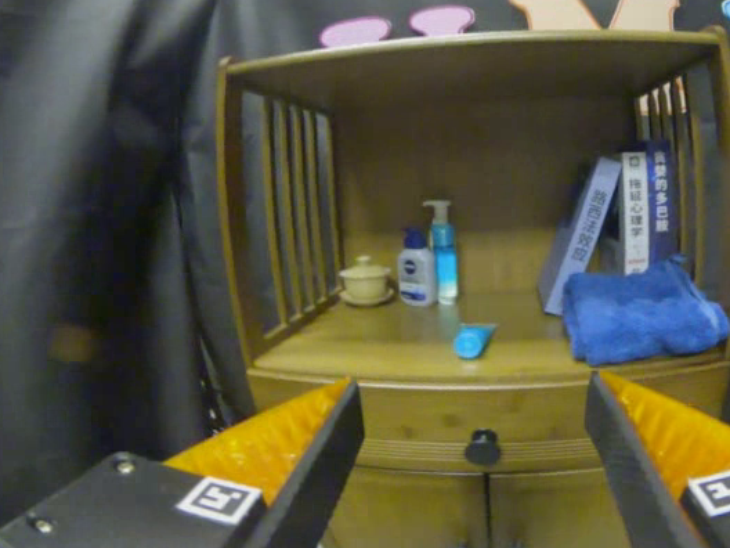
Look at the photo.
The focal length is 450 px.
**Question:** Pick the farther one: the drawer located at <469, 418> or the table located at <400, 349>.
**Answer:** The table, it's more distant.

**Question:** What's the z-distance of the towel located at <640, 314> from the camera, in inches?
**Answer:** The depth is 15.6 inches.

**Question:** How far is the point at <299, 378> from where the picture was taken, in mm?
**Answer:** Maybe 496 millimetres.

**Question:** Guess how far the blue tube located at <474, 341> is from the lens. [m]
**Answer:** It's 0.488 metres away.

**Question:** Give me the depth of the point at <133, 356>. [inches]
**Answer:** Approximately 31.7 inches.

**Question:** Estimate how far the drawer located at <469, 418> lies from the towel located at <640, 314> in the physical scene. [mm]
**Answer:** My estimate is 217 millimetres.

